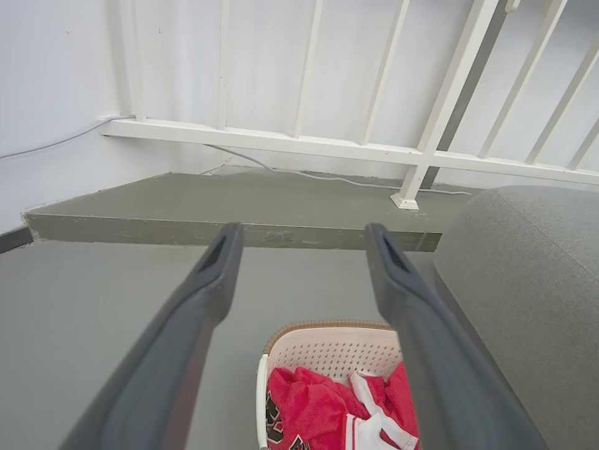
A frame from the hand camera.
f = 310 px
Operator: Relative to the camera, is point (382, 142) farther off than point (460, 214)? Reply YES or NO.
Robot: YES
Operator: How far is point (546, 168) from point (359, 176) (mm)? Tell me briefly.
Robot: Straight-line distance, point (546, 168) to point (359, 176): 611 millimetres.
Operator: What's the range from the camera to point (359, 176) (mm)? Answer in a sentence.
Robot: Along the camera's viewing axis, point (359, 176) is 1142 millimetres out.
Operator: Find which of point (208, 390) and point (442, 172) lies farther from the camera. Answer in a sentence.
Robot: Of point (208, 390) and point (442, 172), the camera is farther from point (442, 172).
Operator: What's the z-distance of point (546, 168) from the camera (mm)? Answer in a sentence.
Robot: From where the picture was taken, point (546, 168) is about 995 millimetres away.
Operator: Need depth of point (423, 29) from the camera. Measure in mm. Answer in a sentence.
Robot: The estimated depth of point (423, 29) from the camera is 899 millimetres.
